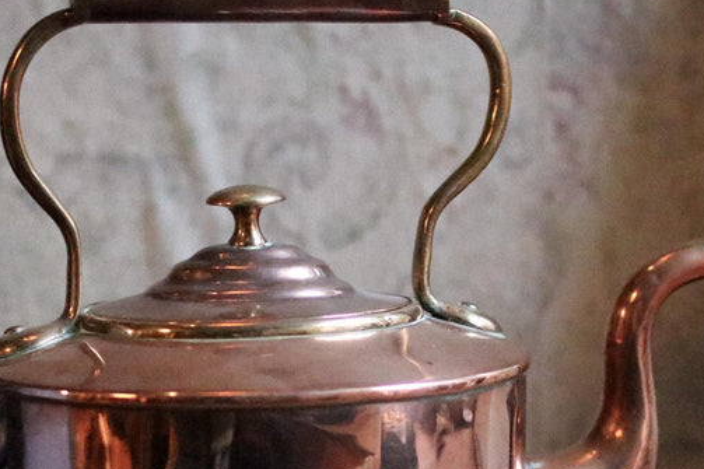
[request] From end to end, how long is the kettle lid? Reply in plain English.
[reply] In real life, the kettle lid is about 0.128 m long.
